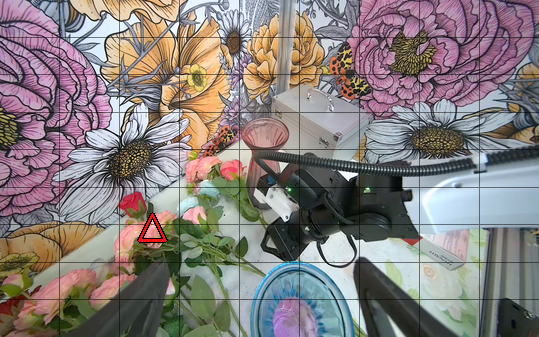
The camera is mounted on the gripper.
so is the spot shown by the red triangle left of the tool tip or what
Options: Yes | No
Yes
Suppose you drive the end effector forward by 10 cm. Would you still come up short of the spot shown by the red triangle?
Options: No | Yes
Yes
